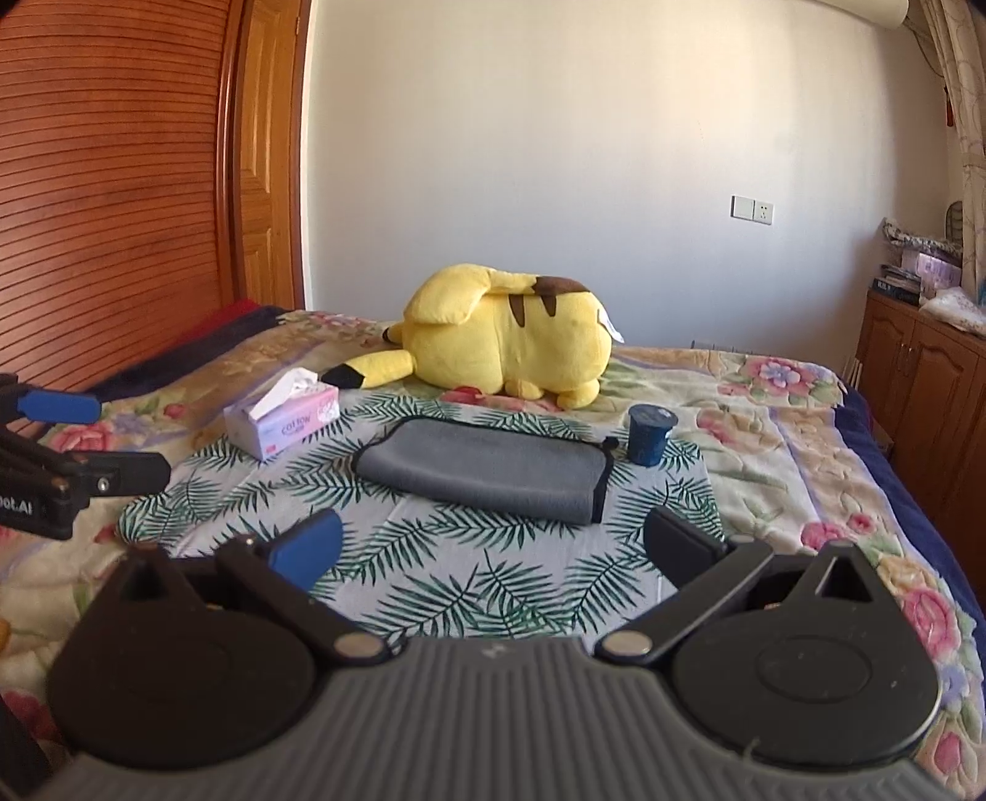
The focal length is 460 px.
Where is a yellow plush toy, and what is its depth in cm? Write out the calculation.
Position in the image: (477, 326)
Opposite edges: (467, 386), (478, 265)
Apparent size = √((478 - 467)² + (386 - 265)²) = 121 px
Physical size ≈ 21.6 cm
Distance from the camera = focal length · physical size / apparent size = 460 · 21.6 / 121 = 82.1 cm
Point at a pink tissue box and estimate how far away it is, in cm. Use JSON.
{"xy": [302, 415], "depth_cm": 58.2}
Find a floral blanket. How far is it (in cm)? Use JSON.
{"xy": [789, 485], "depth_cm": 56.0}
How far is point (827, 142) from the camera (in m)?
1.17
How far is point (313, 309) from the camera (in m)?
2.06
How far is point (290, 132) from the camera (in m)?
1.61
